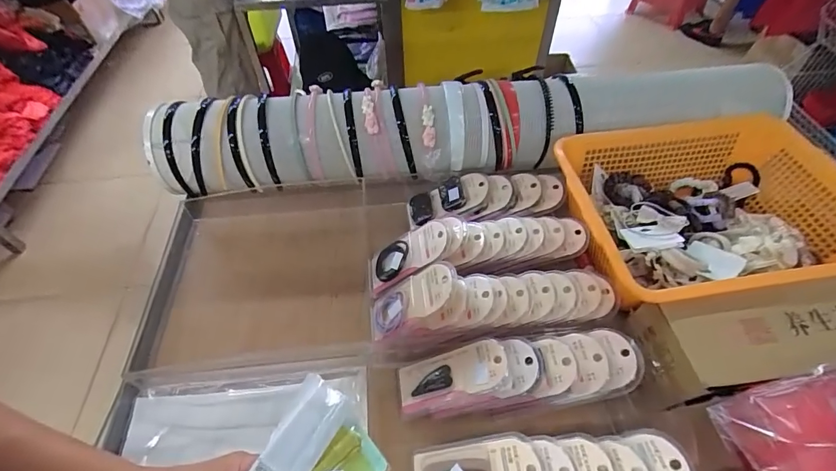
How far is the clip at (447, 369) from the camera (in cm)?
48.8
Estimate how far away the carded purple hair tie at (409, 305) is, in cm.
51.3
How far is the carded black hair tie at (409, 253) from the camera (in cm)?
57.8
